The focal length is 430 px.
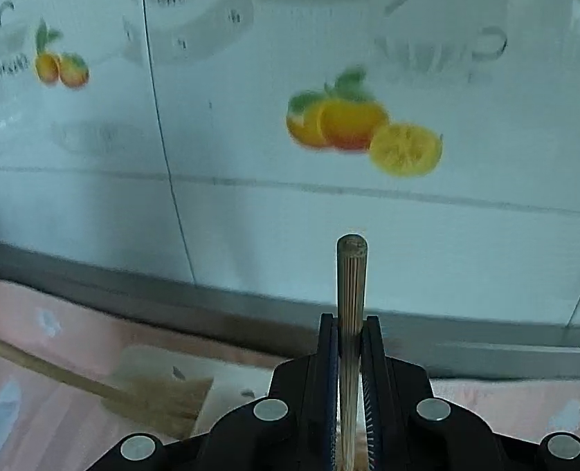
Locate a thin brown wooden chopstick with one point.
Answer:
(350, 305)

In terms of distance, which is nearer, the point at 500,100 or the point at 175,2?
the point at 500,100

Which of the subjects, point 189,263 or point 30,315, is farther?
point 30,315

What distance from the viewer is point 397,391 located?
8.9 centimetres

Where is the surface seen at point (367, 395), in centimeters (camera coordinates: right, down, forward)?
(1.7, 3.7, 9.1)

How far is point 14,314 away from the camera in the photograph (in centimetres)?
45.3

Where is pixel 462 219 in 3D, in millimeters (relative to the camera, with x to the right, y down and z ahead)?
(117, -10, 272)

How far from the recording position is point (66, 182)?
361 mm

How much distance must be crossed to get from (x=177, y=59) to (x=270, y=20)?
7.2 centimetres

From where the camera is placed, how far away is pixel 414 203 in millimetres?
276

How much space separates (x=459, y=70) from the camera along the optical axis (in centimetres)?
21.7

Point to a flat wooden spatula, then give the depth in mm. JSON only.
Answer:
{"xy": [151, 391], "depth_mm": 288}

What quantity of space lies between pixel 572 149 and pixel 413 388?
0.217 metres

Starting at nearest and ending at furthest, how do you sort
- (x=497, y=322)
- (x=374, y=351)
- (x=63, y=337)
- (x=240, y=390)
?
(x=374, y=351), (x=240, y=390), (x=497, y=322), (x=63, y=337)

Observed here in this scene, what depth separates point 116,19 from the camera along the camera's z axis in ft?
0.841

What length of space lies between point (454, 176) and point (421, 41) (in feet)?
0.292

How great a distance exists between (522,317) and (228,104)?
0.280 meters

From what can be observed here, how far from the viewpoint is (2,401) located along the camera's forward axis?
0.396 metres

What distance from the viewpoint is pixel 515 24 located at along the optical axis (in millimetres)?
191
